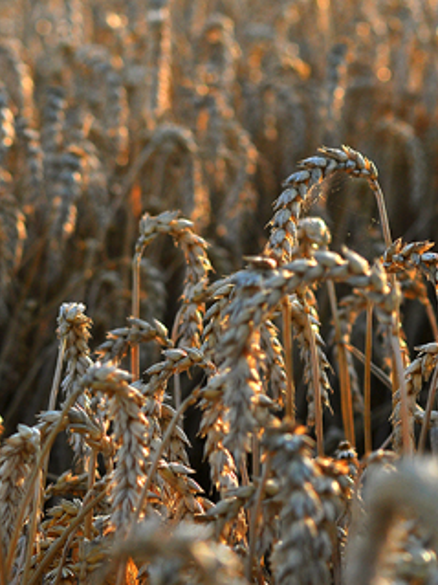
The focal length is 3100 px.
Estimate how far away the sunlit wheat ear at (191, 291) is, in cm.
162.2
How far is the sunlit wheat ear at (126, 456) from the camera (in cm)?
148.1
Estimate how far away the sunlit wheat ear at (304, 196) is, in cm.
156.0
